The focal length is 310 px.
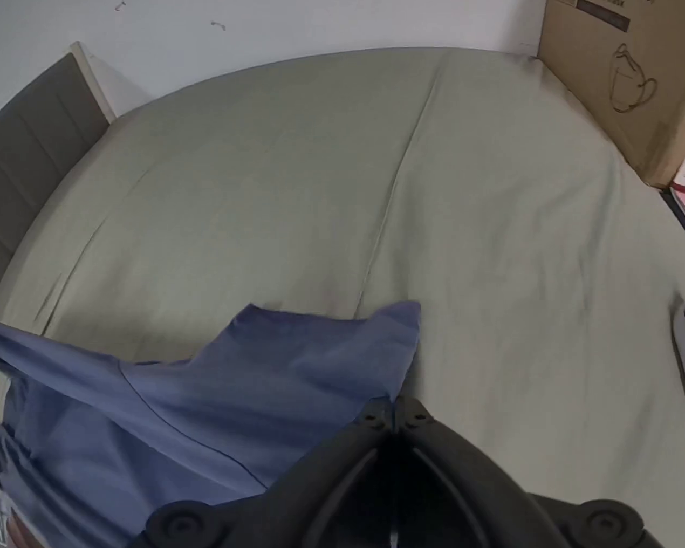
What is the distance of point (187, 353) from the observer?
0.277 m

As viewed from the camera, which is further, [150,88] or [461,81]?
[150,88]

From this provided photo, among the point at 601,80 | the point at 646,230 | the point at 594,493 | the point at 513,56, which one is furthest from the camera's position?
the point at 513,56

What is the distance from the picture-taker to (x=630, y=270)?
228mm

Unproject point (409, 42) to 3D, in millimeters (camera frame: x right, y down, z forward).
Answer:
(161, -646, 679)

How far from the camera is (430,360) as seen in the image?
229mm

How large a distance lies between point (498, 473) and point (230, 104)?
753 millimetres

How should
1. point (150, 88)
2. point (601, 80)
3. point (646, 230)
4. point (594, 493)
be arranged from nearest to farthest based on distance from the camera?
point (594, 493), point (646, 230), point (601, 80), point (150, 88)

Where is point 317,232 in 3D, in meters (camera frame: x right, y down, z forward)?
(-0.027, -0.044, 0.327)

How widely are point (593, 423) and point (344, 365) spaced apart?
0.208 m

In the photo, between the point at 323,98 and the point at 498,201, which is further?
the point at 323,98

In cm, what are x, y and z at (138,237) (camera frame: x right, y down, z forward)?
(-30.7, -5.3, 39.6)

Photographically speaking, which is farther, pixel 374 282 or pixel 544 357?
pixel 374 282

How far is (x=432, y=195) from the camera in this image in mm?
329

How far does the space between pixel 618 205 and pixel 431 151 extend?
267 mm

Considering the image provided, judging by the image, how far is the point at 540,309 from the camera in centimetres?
23.3

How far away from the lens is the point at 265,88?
2.027ft

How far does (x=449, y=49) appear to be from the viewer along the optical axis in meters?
0.635

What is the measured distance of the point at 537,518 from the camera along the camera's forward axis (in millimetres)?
38

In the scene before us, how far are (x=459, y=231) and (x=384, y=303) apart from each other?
0.367 ft

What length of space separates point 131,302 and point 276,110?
0.417 meters

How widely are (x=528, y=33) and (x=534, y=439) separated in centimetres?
96.3

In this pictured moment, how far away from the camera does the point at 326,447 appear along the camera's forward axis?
0.249 feet
